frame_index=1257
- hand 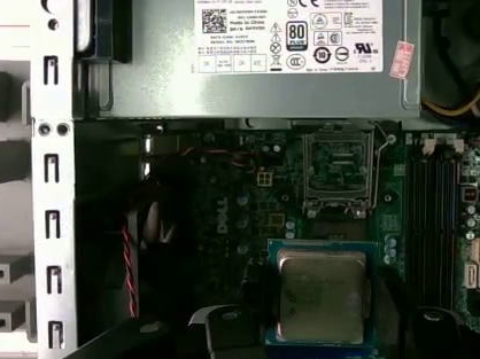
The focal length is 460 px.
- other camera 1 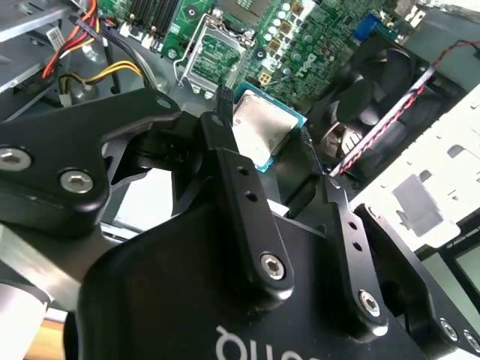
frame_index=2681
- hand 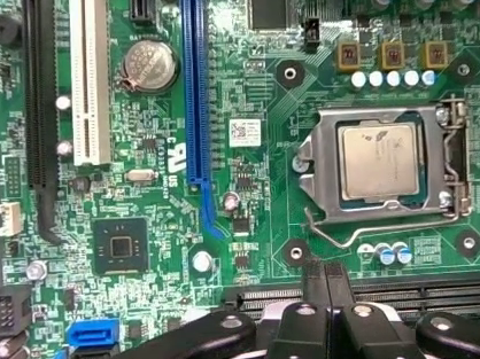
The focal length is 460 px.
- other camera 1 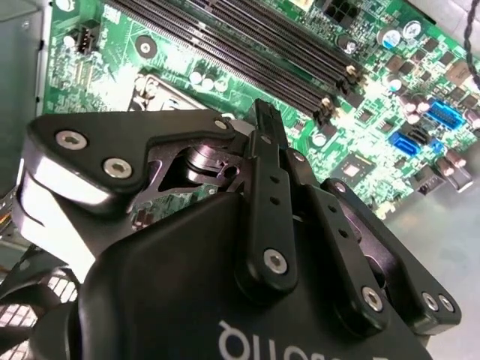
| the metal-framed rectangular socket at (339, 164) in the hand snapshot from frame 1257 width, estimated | 2.0 inches. |
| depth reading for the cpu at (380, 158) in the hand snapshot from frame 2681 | 7.5 inches. |
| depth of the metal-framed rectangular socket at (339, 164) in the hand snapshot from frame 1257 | 13.0 inches. |
